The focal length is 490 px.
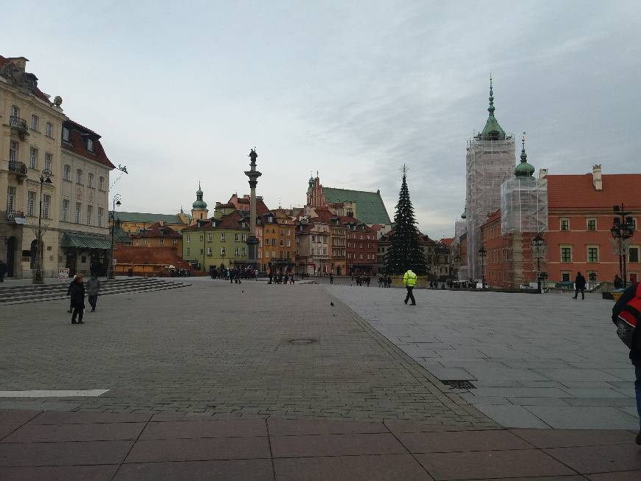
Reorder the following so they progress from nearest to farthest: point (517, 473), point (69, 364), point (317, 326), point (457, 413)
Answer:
1. point (517, 473)
2. point (457, 413)
3. point (69, 364)
4. point (317, 326)

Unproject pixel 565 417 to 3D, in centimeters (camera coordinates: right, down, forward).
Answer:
(278, 201, 559)

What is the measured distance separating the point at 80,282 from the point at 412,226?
198ft

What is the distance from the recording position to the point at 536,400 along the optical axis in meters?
6.29

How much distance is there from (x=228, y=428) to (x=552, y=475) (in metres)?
3.04

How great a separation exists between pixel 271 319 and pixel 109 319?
550 cm

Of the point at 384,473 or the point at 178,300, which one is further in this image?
the point at 178,300

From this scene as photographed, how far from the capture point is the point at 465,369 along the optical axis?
8.22m

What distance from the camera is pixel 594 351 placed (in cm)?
1013

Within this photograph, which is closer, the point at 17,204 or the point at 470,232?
the point at 17,204

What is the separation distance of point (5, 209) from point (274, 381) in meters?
35.8

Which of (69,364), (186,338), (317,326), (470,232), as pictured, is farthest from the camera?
(470,232)

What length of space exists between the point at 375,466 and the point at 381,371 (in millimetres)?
3998

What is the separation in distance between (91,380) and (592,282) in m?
58.2

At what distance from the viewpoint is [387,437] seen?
489cm

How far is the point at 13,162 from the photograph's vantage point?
35859 mm

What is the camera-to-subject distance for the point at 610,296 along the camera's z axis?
28746 millimetres

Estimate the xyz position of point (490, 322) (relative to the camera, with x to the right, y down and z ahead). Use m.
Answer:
(5.42, 2.60, 15.68)

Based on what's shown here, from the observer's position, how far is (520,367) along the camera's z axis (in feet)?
27.6

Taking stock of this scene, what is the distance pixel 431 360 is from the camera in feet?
29.8

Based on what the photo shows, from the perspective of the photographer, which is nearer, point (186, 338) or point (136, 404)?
point (136, 404)

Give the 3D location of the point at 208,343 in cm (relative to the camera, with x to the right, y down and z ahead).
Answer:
(-256, 235, 1124)

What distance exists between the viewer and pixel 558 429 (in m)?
5.15
